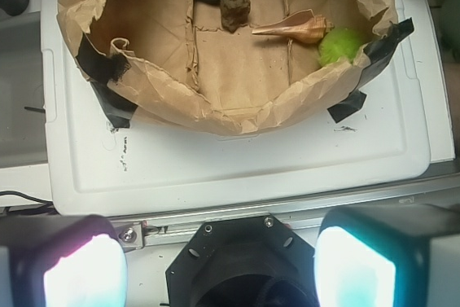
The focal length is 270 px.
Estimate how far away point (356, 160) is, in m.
0.28
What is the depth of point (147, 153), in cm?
28.6
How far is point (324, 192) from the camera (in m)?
0.28
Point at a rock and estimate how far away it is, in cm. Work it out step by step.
Pixel: (235, 9)
Edges: (221, 10), (250, 10)
Apparent size = 250 − 221 = 29 px
Actual size ≈ 3.0 cm
Distance = focal length × actual size ÷ apparent size = 270 × 3.0 ÷ 29 = 27.9 cm
